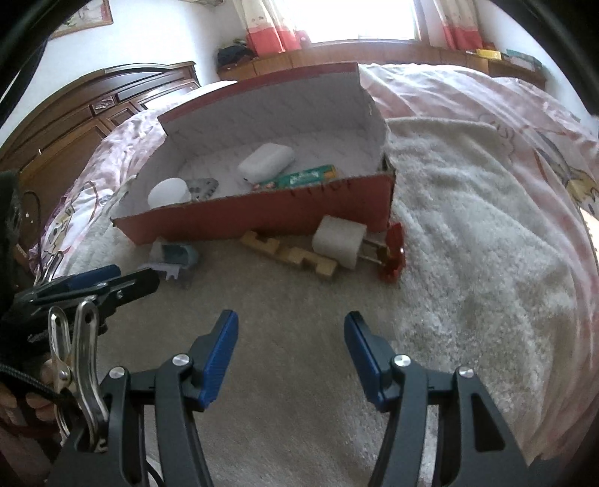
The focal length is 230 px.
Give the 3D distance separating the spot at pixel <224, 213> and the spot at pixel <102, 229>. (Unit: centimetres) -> 29.0
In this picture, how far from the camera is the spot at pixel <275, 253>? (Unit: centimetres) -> 15.9
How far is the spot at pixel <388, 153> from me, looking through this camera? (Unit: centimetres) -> 12.6
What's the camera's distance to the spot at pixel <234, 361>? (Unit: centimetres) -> 13.5
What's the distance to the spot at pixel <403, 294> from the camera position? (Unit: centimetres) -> 12.9
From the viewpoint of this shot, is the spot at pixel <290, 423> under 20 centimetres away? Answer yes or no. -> Yes
